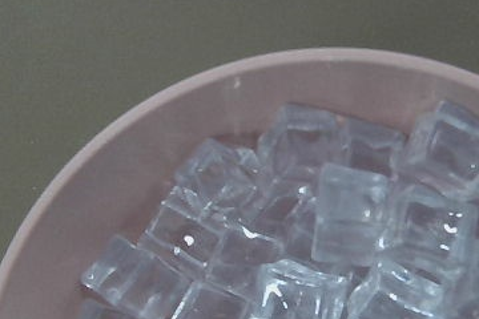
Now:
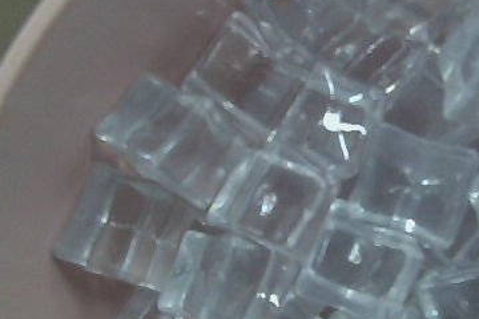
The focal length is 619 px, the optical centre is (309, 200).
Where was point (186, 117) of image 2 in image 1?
[139, 265]
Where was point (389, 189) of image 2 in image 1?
[286, 307]
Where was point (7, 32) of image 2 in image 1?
[40, 193]
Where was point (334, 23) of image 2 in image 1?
[241, 190]
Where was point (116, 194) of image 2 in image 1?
out of view
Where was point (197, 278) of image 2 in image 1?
out of view
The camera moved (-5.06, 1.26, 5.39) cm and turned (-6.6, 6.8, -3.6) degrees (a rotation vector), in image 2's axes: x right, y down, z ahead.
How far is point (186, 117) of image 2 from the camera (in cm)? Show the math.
Match in image 1: (139, 265)
Lens distortion: small
With the camera's turn undone = (139, 265) rotated by (6.6, -6.8, 3.6) degrees = (56, 181)
Parallax in x = 56 − 186 = -130 px
Pixels from centre = 56 − 309 = -253 px
Depth = (focal length × move right − pixels from centre × move ahead) / parallax = (619 × (-5.06) − (-253) × 5.39) / (-130) = (-3132.14 − (-1363.67)) / (-130) = -1768.47 / (-130) = 13.6 cm
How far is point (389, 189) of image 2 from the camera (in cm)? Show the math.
Match in image 1: (286, 307)
Lens distortion: small
With the camera's turn undone = (286, 307) rotated by (6.6, -6.8, 3.6) degrees = (208, 232)
Parallax in x = 208 − 389 = -181 px
Pixels from centre = 208 − 309 = -101 px
Depth = (focal length × move right − pixels from centre × move ahead) / parallax = (619 × (-5.06) − (-101) × 5.39) / (-181) = (-3132.14 − (-544.39)) / (-181) = -2587.75 / (-181) = 14.3 cm
